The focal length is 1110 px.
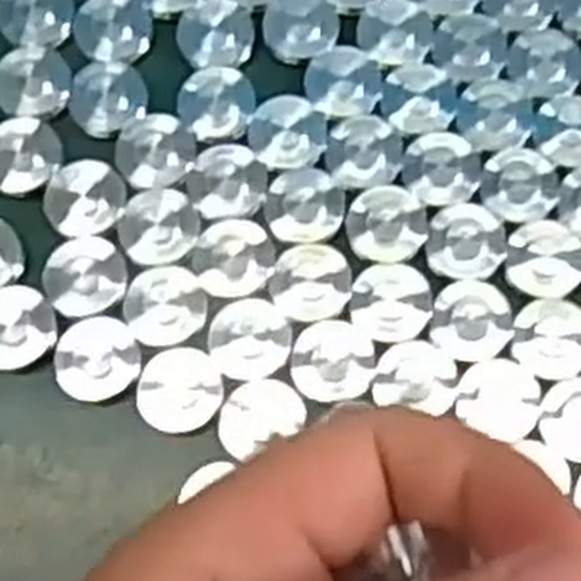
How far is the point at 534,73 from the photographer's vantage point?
0.221 meters

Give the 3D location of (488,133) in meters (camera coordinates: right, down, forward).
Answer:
(0.039, -0.031, 0.217)

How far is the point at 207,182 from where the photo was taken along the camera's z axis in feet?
0.709

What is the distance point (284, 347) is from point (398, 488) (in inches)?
2.12

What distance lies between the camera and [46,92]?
22.4cm

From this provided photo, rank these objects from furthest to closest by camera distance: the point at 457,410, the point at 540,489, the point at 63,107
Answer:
1. the point at 63,107
2. the point at 457,410
3. the point at 540,489

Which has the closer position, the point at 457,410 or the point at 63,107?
the point at 457,410

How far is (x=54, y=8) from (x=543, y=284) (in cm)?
11.3

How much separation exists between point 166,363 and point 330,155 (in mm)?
51

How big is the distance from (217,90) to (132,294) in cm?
4.4

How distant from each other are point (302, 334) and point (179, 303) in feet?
0.078

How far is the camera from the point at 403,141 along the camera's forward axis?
0.216 m

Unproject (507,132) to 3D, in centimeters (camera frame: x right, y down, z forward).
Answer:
(4.3, -3.1, 21.7)

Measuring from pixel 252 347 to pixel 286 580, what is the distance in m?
0.062

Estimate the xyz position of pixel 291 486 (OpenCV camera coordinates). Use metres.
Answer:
(0.000, 0.027, 0.157)

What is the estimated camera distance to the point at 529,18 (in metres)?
0.224

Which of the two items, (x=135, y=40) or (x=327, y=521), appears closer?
(x=327, y=521)

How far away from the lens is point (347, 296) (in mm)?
210

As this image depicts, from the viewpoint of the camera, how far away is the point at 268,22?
0.226 meters

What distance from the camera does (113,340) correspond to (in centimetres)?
21.0

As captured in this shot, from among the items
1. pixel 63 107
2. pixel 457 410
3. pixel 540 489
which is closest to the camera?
pixel 540 489

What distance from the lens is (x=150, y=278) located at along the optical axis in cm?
21.3

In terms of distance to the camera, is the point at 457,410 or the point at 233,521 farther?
the point at 457,410
